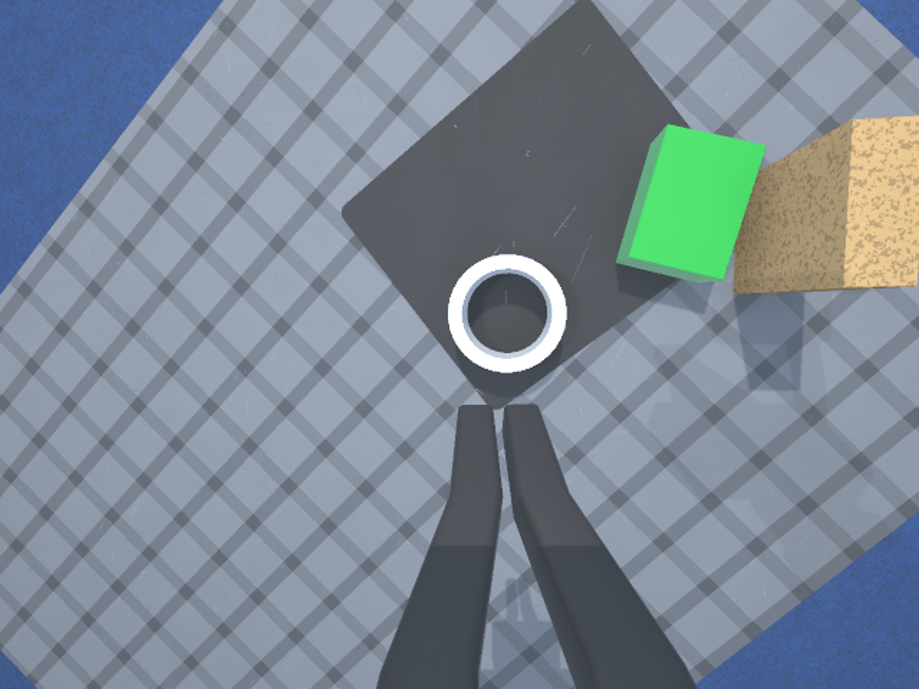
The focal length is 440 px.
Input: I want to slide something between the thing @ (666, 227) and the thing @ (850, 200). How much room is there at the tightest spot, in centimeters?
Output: 0.4 cm
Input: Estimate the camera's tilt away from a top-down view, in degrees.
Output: 8 degrees
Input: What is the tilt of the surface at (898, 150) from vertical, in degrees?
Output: 90 degrees
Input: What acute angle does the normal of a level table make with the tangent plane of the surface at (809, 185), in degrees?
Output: 0 degrees
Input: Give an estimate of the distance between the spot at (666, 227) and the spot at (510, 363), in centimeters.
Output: 16.7 cm
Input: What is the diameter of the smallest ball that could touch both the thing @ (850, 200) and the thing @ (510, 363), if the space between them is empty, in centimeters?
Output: 15.2 cm
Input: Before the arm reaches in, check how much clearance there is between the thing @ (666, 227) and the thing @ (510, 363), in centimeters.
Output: 5.9 cm
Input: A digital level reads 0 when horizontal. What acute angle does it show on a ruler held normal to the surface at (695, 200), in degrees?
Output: 90 degrees
